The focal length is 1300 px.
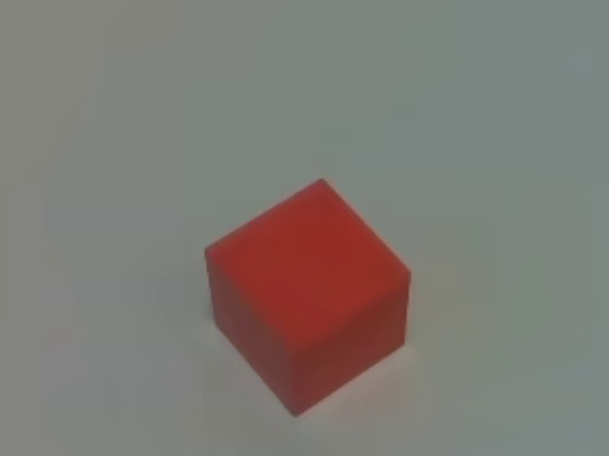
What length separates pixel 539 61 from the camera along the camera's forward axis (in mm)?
427

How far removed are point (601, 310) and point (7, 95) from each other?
0.632 feet

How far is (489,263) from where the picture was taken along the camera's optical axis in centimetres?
38.1

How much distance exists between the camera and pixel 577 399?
1.163 feet

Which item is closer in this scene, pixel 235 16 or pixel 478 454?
pixel 478 454

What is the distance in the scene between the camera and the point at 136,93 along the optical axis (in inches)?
16.50

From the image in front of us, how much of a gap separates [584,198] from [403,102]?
0.217 ft

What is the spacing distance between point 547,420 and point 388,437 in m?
0.044

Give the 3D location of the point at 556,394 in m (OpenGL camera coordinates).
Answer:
(0.069, -0.046, -0.356)

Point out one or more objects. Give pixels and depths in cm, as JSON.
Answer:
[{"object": "red cube", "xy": [308, 297], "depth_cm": 33.3}]

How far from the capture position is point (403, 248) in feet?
1.262

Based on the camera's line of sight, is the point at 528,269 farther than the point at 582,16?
No

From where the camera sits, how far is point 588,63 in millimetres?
426

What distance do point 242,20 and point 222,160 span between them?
0.189 ft

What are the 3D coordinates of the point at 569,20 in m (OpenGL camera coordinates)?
(0.089, 0.070, -0.437)

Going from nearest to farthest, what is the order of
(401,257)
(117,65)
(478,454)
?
(478,454) → (401,257) → (117,65)

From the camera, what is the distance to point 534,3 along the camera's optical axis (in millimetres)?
442

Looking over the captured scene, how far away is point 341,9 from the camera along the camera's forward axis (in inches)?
17.31
